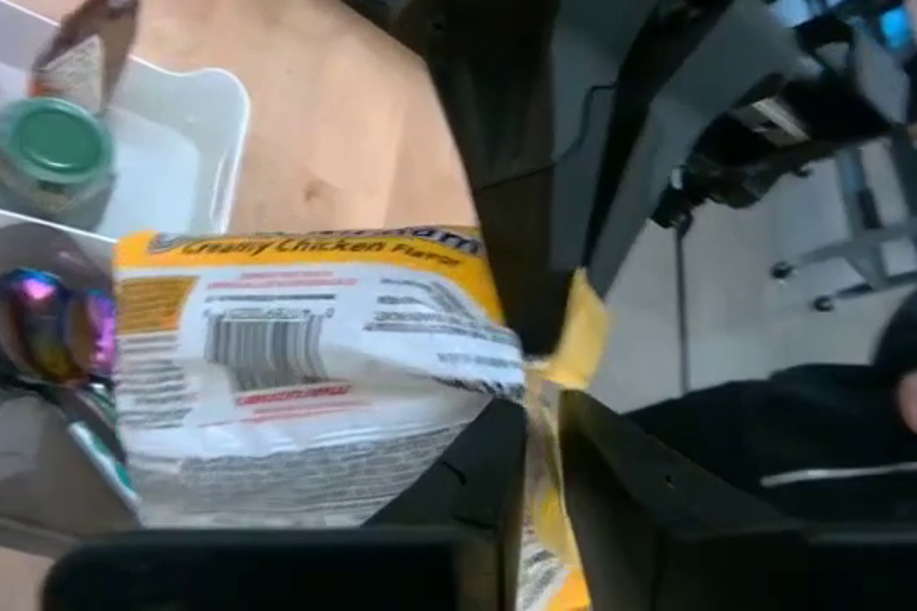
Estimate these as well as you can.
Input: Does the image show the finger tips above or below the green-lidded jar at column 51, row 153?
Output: below
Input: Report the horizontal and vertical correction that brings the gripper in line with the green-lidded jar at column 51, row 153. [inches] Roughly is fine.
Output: 9 to the left / 1 up
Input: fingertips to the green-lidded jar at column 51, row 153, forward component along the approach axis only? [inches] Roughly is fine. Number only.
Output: 7
